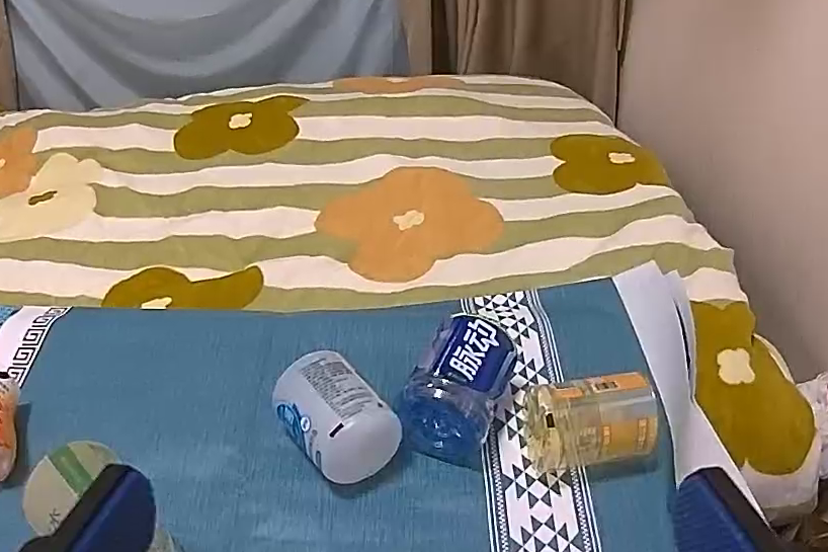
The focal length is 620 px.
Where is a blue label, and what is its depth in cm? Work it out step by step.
Pixel: (471, 353)
Edges: (437, 338), (512, 367)
Size in pixels = √((512 − 437)² + (367 − 338)²) = 80 px
True size ≈ 5.7 cm
Depth = focal length × true size / size in pixels = 620 × 5.7 / 80 = 44.2 cm
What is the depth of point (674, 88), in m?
1.207
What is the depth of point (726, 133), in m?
1.041
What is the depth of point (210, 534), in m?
0.381
